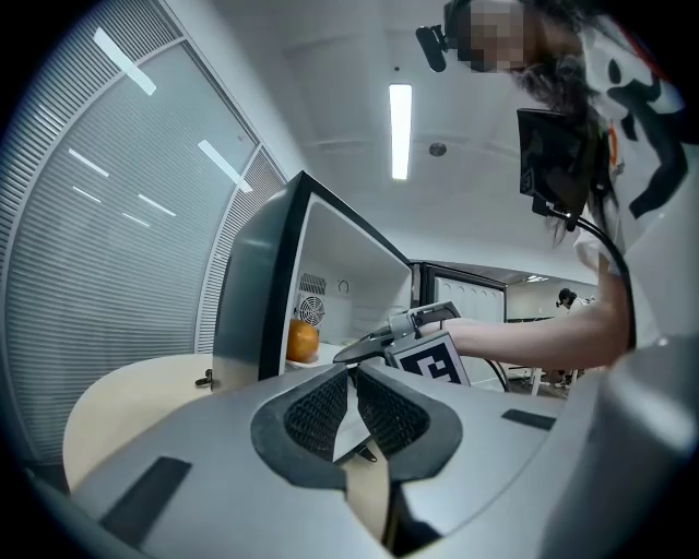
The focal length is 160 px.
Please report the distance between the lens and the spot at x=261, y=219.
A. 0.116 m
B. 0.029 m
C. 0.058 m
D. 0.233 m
D. 0.233 m
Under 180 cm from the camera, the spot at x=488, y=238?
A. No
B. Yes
A. No
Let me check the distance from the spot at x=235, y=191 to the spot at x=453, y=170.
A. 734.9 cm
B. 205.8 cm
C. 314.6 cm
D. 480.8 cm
C. 314.6 cm
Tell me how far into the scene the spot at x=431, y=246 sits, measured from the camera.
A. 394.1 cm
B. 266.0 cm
B. 266.0 cm
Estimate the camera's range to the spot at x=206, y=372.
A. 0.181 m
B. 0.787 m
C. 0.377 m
C. 0.377 m
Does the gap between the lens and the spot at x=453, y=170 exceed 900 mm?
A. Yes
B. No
A. Yes
